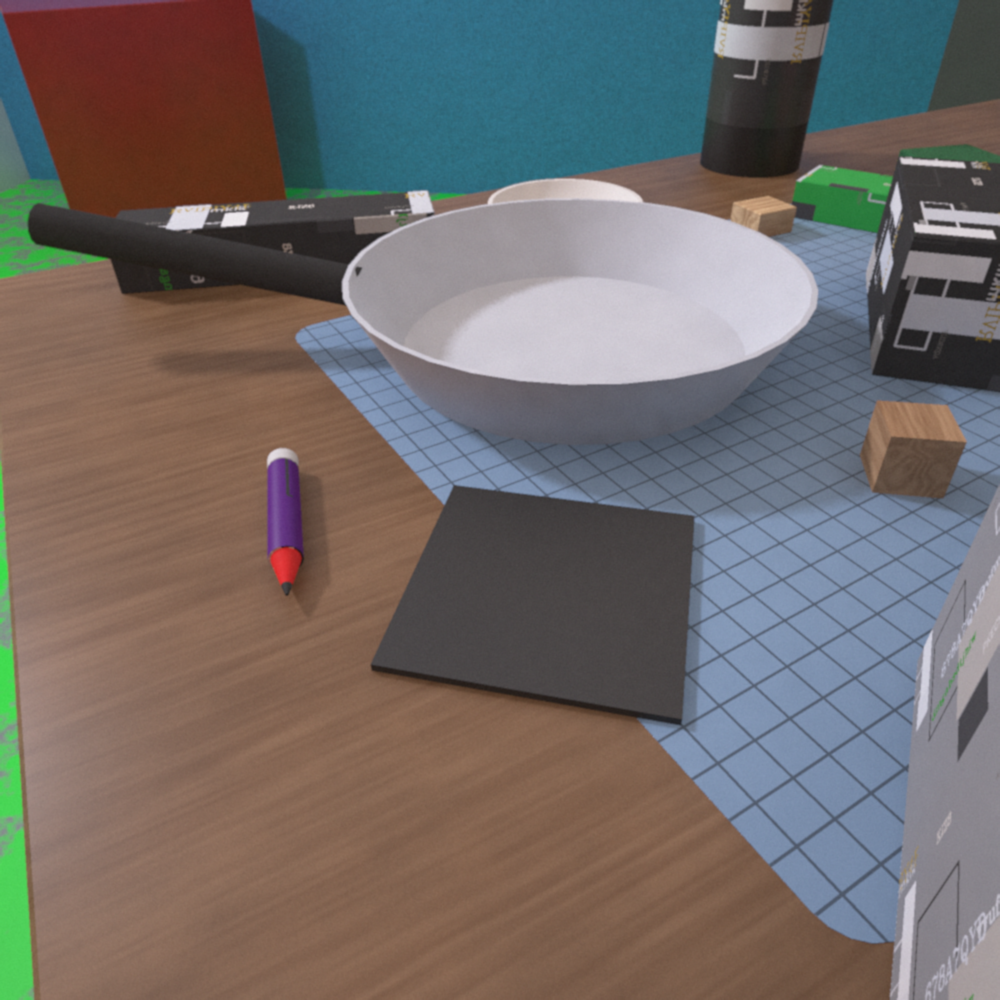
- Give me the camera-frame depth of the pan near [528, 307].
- 471mm.
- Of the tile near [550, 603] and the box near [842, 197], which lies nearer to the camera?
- The tile.
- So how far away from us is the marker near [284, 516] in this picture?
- 303mm.
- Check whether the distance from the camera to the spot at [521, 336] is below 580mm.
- Yes.
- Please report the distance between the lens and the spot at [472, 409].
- 355mm.
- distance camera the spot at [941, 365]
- 392mm.
